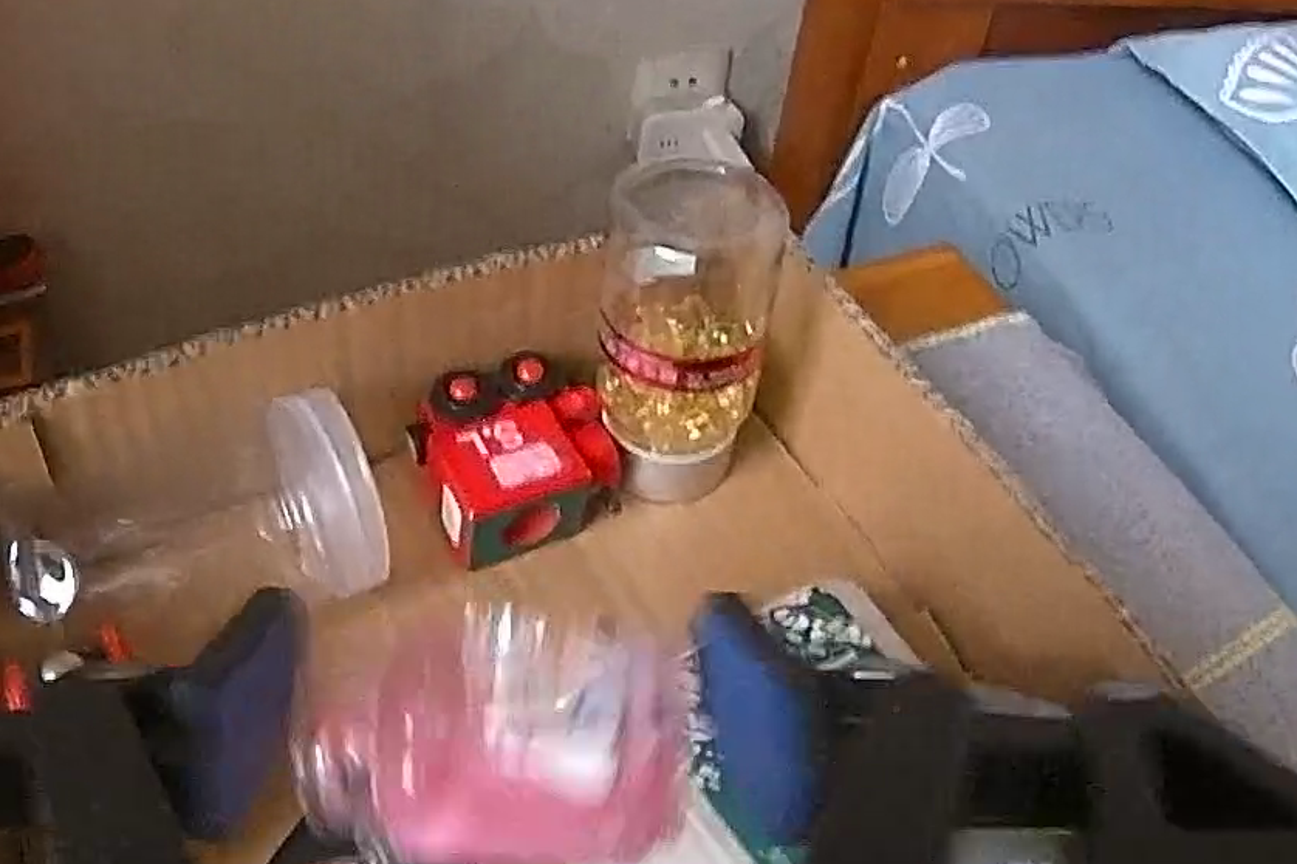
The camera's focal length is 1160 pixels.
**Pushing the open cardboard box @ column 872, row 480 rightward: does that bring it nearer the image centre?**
No.

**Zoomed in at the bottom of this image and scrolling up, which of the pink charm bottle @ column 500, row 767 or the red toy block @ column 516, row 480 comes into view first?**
The pink charm bottle.

